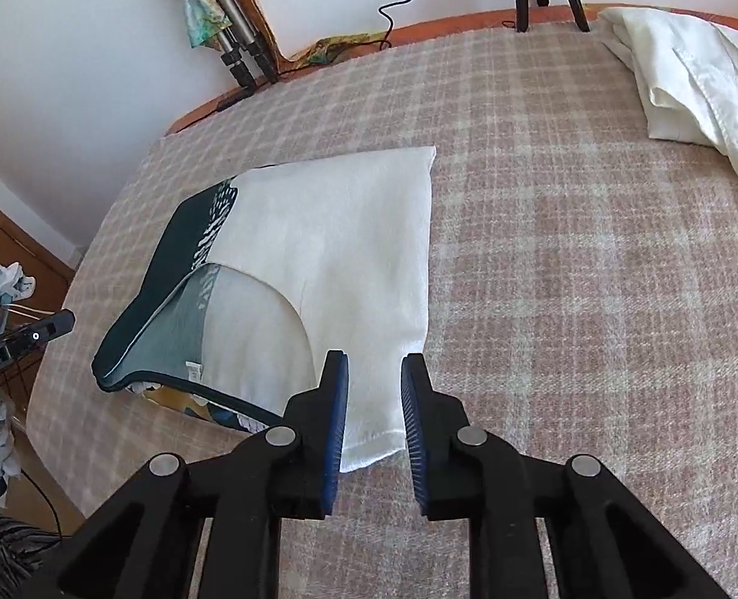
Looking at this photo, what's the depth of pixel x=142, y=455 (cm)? 23.2
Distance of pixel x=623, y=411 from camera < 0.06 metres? No.
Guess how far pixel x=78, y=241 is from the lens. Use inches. 51.9
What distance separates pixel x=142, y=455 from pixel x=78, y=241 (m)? 1.616
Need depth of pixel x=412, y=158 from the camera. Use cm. 24.9
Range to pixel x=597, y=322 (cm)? 16.0
